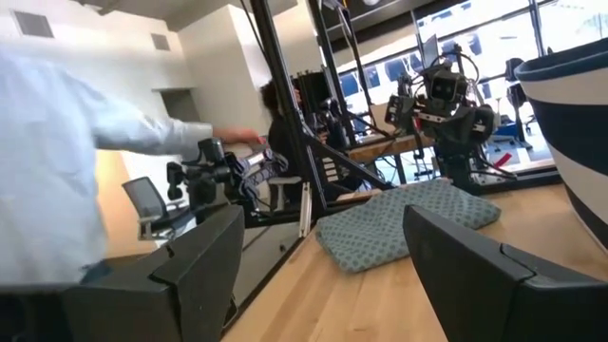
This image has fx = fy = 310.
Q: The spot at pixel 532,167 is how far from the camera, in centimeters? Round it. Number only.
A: 69
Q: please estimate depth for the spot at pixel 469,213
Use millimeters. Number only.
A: 552
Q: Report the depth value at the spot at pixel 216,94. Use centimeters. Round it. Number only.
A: 522
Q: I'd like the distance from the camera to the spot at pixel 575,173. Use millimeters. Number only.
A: 343
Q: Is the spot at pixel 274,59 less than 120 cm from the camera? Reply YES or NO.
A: YES
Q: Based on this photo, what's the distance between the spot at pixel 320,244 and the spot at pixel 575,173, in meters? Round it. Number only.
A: 0.45
